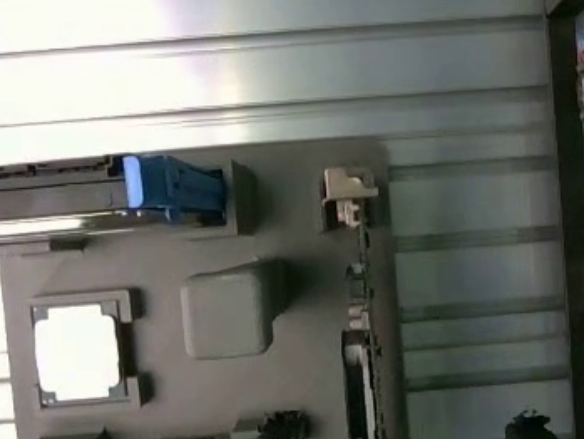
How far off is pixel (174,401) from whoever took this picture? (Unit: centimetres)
37.1 cm

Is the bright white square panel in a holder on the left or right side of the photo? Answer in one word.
Left

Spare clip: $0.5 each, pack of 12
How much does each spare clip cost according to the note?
Each spare clip costs $0.5.

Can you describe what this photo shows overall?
A grey board with raised holders sits on a ridged, silvery surface, seen from above. Several parts that look like computer or electronic components are resting in the holders. Bright light reflects off the surface near the top of the view.

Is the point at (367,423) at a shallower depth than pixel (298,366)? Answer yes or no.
yes

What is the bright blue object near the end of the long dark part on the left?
A blue plastic clip-like piece

